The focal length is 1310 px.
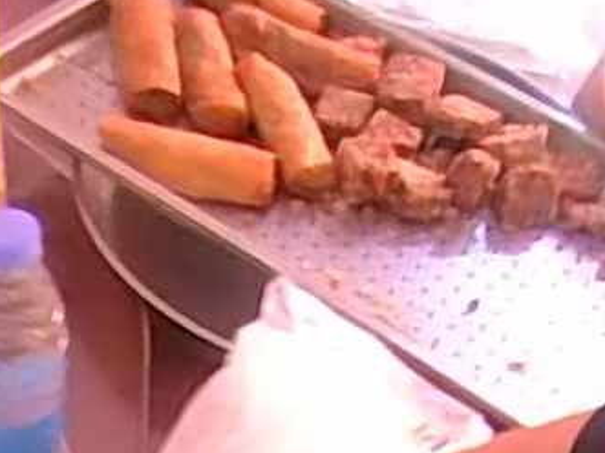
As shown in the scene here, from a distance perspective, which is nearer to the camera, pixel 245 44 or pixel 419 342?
pixel 419 342

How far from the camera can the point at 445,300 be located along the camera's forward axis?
84.8cm

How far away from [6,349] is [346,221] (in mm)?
283

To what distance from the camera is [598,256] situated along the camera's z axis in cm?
88.9

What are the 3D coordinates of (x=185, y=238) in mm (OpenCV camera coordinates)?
(-76, 8, 850)

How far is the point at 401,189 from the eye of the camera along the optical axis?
90.1 cm

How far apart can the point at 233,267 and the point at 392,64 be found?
0.759 ft

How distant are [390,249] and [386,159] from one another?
6.7 centimetres

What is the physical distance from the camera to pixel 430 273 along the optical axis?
86.6cm

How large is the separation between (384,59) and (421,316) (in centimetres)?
22.5

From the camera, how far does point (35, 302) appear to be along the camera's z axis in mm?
677

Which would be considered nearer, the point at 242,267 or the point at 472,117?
the point at 242,267

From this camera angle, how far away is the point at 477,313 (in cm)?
83.5

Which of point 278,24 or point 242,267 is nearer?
point 242,267

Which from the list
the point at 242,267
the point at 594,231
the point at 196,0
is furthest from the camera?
the point at 196,0

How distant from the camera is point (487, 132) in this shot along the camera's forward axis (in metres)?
0.94

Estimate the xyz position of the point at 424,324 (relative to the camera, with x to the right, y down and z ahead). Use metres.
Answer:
(0.077, 0.062, 0.837)

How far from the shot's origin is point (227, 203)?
2.894 ft

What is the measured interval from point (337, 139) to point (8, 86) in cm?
24.5

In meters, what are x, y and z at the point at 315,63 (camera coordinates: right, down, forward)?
(0.009, -0.120, 0.973)

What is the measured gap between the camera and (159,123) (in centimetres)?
93.0

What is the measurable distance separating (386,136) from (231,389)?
0.38m

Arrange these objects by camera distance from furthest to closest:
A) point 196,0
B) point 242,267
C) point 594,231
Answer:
point 196,0
point 594,231
point 242,267
